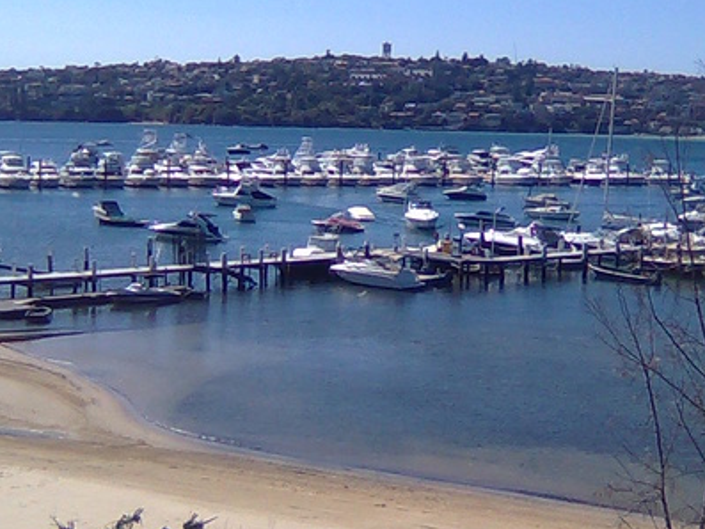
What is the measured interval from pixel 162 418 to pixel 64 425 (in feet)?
8.86

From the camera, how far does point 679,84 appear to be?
90.2 ft

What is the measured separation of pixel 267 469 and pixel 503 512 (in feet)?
17.9

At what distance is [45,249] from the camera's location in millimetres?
62587

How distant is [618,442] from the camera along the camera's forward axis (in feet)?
91.0

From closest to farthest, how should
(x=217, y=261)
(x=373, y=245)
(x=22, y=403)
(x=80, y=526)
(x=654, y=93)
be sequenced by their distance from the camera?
1. (x=80, y=526)
2. (x=22, y=403)
3. (x=654, y=93)
4. (x=217, y=261)
5. (x=373, y=245)

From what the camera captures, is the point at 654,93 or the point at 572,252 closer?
the point at 654,93

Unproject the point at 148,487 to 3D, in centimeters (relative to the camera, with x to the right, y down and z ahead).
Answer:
(-380, 416, 2301)

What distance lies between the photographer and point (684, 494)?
868 inches

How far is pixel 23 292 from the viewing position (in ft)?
166

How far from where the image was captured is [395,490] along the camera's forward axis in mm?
23763

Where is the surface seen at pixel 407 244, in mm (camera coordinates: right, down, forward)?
(3225, -1187, 70984)

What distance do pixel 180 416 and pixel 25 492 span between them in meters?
9.86

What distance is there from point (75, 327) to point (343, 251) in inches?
741

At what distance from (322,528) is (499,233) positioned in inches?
1811

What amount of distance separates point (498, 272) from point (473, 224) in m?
19.1

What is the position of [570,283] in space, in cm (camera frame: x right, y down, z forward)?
(1030, 88, 5708)

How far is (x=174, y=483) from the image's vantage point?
23556 millimetres

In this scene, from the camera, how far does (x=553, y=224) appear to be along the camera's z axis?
79015 mm

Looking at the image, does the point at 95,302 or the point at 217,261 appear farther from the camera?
the point at 217,261

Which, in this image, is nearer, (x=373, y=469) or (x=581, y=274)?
(x=373, y=469)

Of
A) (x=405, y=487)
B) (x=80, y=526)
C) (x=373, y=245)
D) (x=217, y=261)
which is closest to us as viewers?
(x=80, y=526)

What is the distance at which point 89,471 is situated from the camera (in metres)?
24.1
